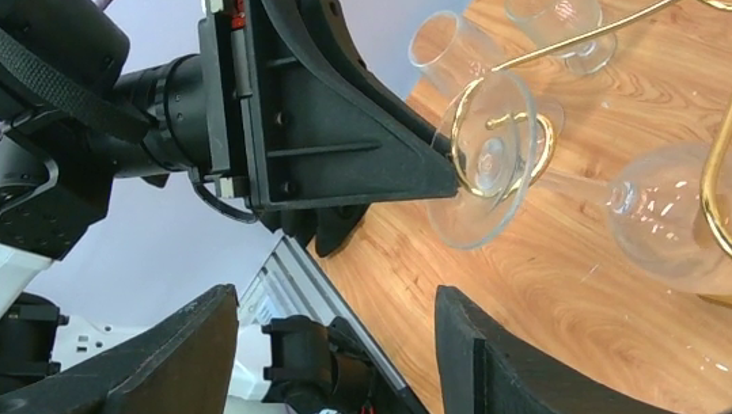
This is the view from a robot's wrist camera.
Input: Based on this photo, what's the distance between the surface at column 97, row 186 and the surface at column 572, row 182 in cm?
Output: roughly 44.0 centimetres
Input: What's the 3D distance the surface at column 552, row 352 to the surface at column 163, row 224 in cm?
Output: roughly 54.1 centimetres
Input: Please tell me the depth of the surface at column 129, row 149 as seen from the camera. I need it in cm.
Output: roughly 29.5 centimetres
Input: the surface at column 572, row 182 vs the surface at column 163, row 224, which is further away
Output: the surface at column 163, row 224
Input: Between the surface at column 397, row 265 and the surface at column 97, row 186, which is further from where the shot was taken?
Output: the surface at column 397, row 265
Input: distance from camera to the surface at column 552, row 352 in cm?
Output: roughly 52.9 centimetres
